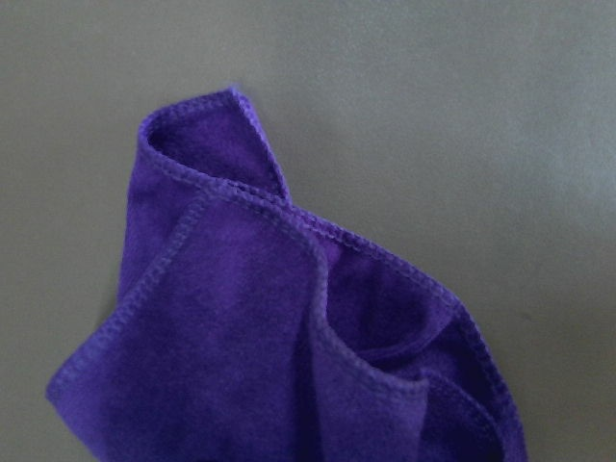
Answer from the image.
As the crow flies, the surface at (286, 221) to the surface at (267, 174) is 0.9 in.
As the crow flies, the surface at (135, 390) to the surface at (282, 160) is 3.8 in.
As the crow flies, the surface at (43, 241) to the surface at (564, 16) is 8.6 in.
